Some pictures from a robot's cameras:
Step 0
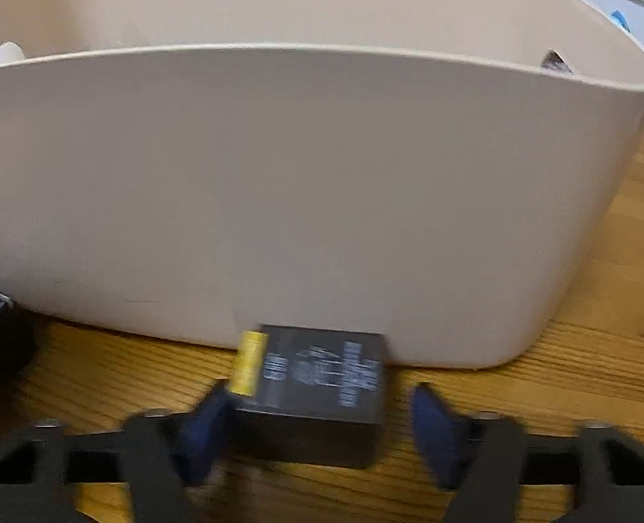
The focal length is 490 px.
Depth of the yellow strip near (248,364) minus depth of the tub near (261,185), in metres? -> 0.021 meters
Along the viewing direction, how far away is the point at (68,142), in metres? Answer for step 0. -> 0.109 meters
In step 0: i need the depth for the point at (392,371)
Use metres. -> 0.172 meters
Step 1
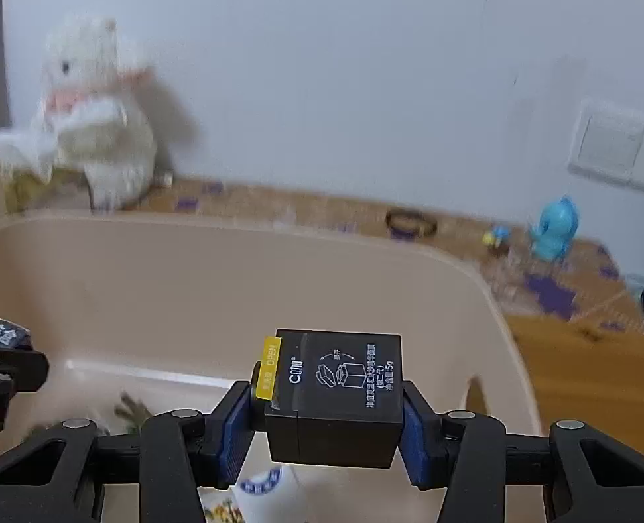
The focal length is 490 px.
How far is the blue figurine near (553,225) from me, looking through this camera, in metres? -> 0.499 meters
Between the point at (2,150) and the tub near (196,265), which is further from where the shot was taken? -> The point at (2,150)
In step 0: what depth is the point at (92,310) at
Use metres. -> 0.166 meters
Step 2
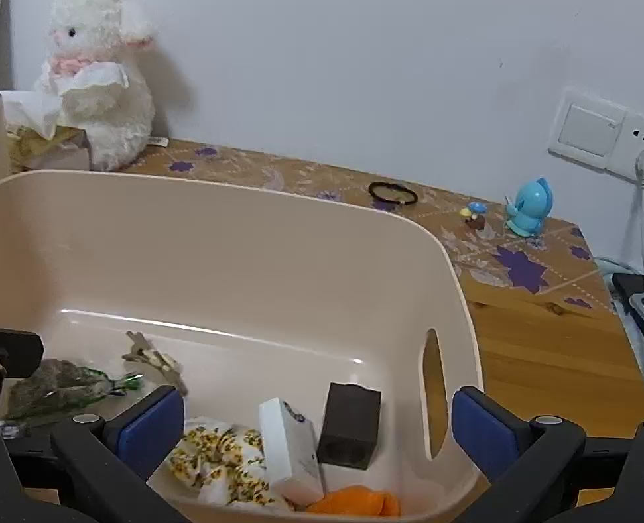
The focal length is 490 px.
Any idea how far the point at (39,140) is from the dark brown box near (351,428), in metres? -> 0.435 meters
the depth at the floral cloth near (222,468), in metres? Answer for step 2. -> 0.249 meters
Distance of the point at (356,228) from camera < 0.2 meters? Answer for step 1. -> No
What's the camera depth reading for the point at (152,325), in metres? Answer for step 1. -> 0.306 meters
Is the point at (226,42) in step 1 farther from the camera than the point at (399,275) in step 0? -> Yes
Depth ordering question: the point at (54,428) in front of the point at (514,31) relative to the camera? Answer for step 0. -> Yes
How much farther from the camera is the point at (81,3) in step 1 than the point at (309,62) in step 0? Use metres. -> 0.436 meters
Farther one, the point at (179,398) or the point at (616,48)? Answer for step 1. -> The point at (616,48)
